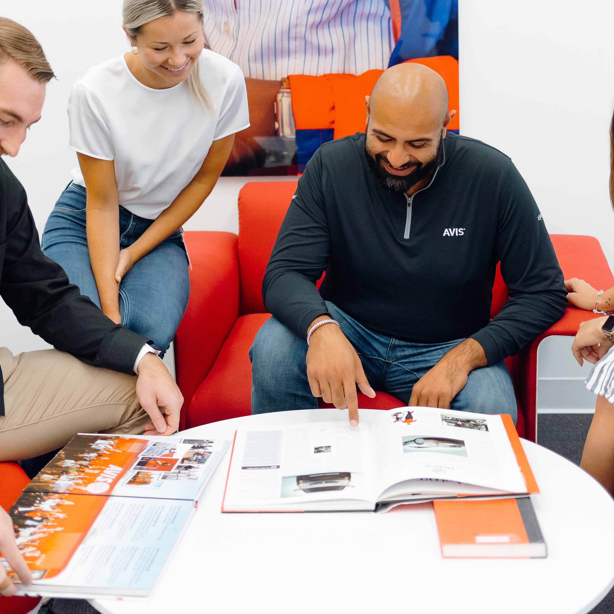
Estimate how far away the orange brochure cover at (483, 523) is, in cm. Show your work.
Endpoints: (437, 530), (539, 525)
Actual span ≈ 15.1 cm
Span in the image = √((539 - 437)² + (530 - 525)²) = 102 px
Focal length ≈ 920 px
Distance = focal length · actual span / span in the image = 920 · 15.1 / 102 = 136.2 cm
